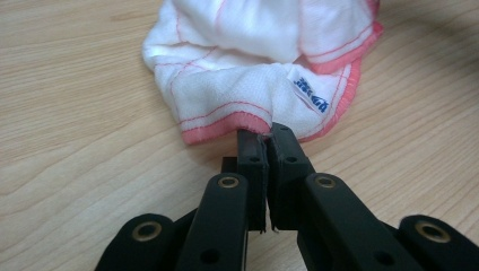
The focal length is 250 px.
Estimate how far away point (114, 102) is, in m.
0.141
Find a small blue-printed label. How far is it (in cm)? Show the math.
Position in the image: (318, 103)
Endpoints: (289, 74), (324, 109)
Apparent span = sqrt((324 - 289)**2 + (109 - 74)**2) = 49 px
Physical span ~ 2.5 cm
Depth = focal length * physical span / apparent span = 250 * 2.5 / 49 = 12.8 cm
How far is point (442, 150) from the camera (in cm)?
14.1
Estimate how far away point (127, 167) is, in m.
0.122
